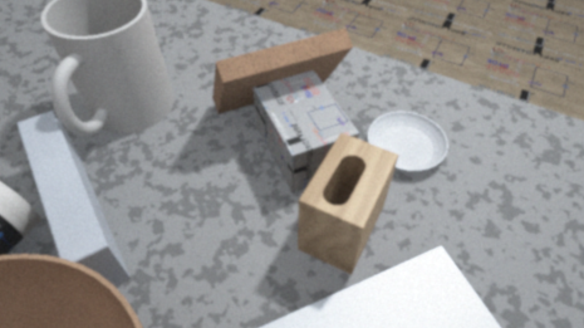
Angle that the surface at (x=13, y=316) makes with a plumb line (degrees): 25
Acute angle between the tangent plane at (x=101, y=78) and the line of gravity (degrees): 0
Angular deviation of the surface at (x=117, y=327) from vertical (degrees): 23
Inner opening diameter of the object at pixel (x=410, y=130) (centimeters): 6.2
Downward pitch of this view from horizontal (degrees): 51
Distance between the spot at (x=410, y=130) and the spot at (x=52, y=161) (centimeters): 26.8
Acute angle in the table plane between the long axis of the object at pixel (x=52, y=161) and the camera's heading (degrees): 32
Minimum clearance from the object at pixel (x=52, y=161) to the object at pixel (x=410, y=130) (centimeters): 19.5
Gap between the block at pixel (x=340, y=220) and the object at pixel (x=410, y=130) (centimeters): 3.0
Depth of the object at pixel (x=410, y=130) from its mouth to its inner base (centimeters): 0.8
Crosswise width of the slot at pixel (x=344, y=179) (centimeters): 1.6
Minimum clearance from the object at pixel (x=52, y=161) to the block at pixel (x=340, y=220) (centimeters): 11.0
